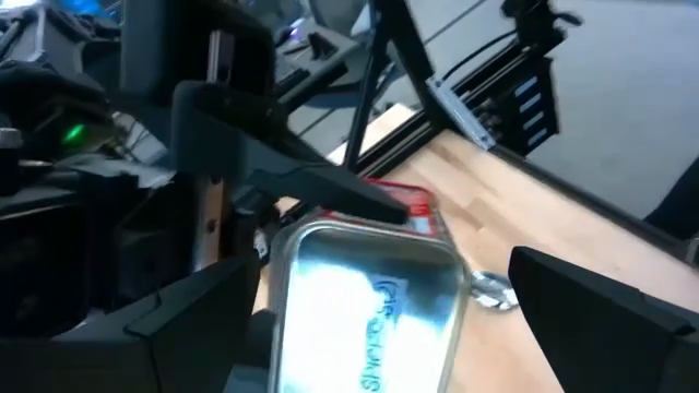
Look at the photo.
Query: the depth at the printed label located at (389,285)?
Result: Roughly 9.4 centimetres
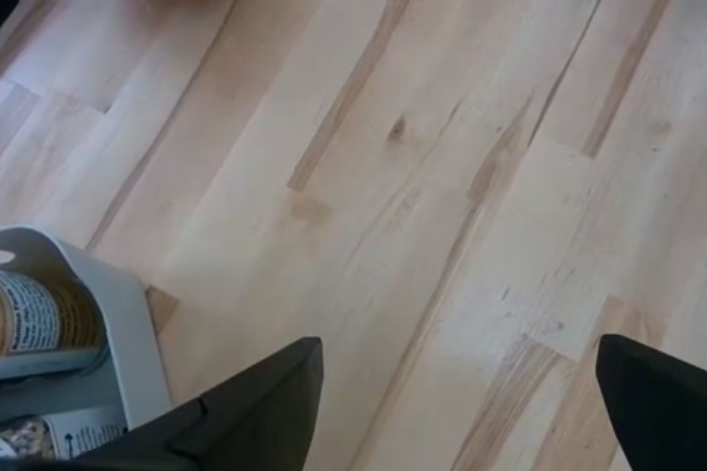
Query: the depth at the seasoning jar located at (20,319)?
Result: Roughly 21.6 centimetres
